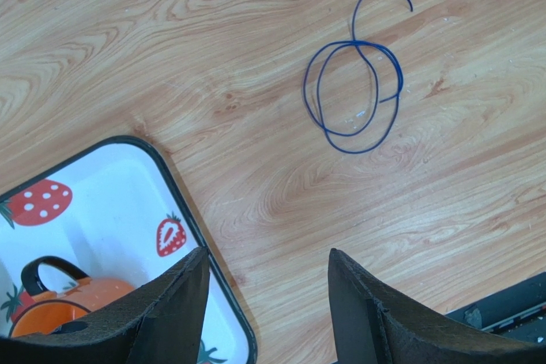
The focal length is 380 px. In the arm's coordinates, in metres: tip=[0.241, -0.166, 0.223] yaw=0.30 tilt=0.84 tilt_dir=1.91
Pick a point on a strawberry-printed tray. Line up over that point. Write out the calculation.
Strawberry-printed tray: pixel (100, 215)
Where the gripper would land: (280, 223)
Error right in the image ≈ -0.177 m
Error up in the image ≈ 0.006 m
Image right, in the arm's axes = (cos(yaw), sin(yaw)) = (cos(0.30), sin(0.30)) = (0.955, 0.296)
Image up, in the arm's axes = (-sin(yaw), cos(yaw)) = (-0.296, 0.955)
Move = error right × image right + error up × image up = -0.177 × (0.955, 0.296) + 0.006 × (-0.296, 0.955) = (-0.171, -0.047) m
Goal = tip + move = (0.241, -0.166) + (-0.171, -0.047) = (0.070, -0.213) m
Distance to move = √((-0.171)² + (-0.047)²) = 0.177 m
Lined up to begin with (within 0.02 m)? 0.177 ≥ 0.02, so no
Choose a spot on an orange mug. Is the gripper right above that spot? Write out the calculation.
Orange mug: pixel (56, 309)
Where the gripper would land: (280, 223)
Error right in the image ≈ -0.174 m
Error up in the image ≈ -0.065 m
Image right, in the arm's axes = (cos(yaw), sin(yaw)) = (cos(0.30), sin(0.30)) = (0.955, 0.296)
Image up, in the arm's axes = (-sin(yaw), cos(yaw)) = (-0.296, 0.955)
Move = error right × image right + error up × image up = -0.174 × (0.955, 0.296) + (-0.065) × (-0.296, 0.955) = (-0.147, -0.114) m
Goal = tip + move = (0.241, -0.166) + (-0.147, -0.114) = (0.094, -0.280) m
Distance to move = √((-0.147)² + (-0.114)²) = 0.186 m
Lined up (within 0.02 m)? 0.186 ≥ 0.02, so no
